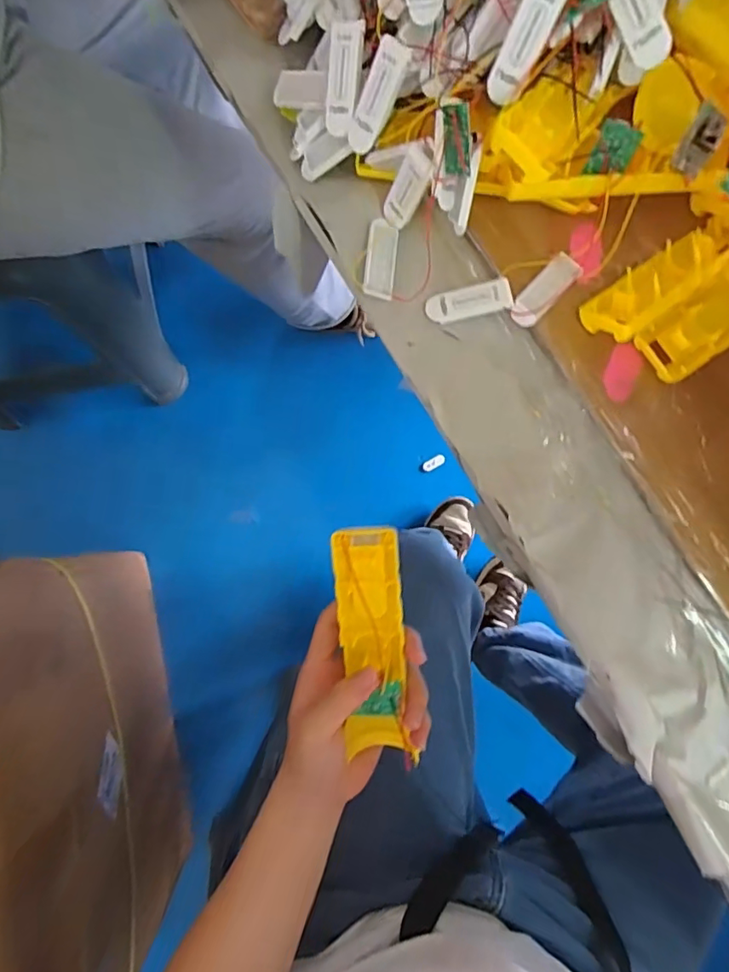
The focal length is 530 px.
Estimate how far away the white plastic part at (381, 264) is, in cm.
36.4
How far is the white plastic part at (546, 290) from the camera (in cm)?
36.2
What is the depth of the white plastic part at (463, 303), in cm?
36.2
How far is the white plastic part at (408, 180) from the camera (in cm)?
34.1
